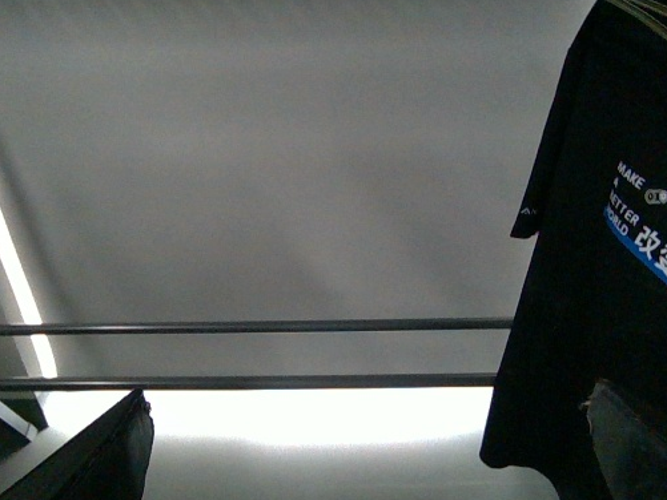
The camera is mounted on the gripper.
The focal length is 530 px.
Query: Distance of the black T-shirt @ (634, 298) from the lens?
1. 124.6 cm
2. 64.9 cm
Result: 2. 64.9 cm
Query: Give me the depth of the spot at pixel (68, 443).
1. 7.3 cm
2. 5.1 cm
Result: 1. 7.3 cm
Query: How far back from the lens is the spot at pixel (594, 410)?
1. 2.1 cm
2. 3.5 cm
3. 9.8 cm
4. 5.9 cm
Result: 3. 9.8 cm
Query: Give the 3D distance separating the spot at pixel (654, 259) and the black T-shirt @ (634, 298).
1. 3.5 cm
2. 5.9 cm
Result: 2. 5.9 cm
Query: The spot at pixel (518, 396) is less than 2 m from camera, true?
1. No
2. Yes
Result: 2. Yes
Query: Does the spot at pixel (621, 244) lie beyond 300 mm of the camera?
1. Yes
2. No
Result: 1. Yes
